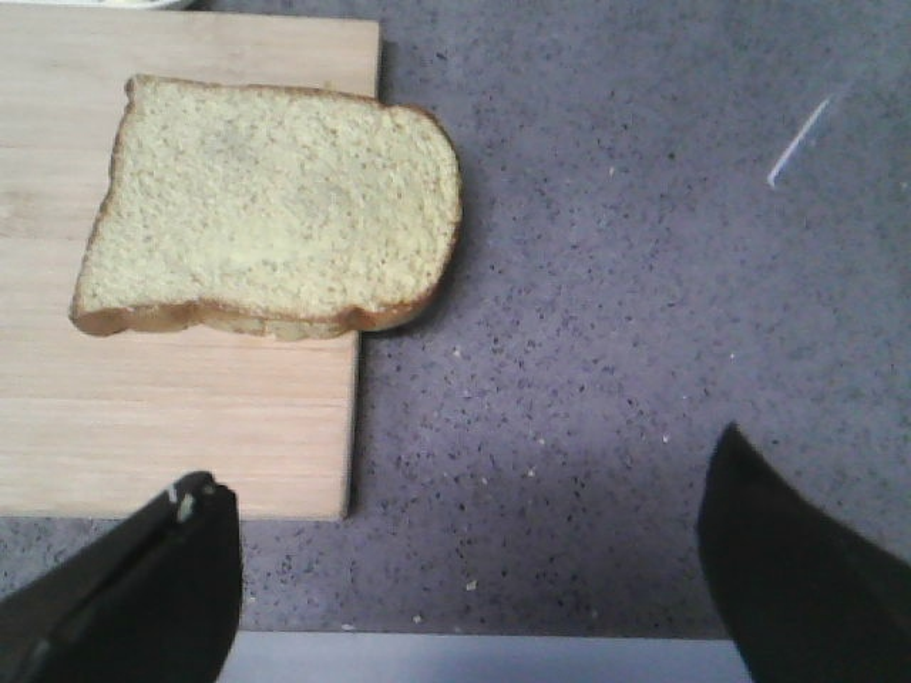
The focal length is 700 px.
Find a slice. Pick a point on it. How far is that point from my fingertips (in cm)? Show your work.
Where the fingertips would meet: pixel (469, 517), depth ~ 11.7 cm
Slice: pixel (282, 212), depth ~ 28.4 cm
Ahead = object depth - fingertip depth = 28.4 - 11.7 = 16.7 cm
Right of the fingertips ~ -7.1 cm
Down from the fingertips ~ -7.7 cm
Distance = sqrt(ahead**2 + right**2 + down**2) = sqrt(16.7**2 + (-7.1)**2 + (-7.7)**2) = 19.7 cm
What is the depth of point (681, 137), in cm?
35.1
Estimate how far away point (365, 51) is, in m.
0.341
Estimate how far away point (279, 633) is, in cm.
25.0
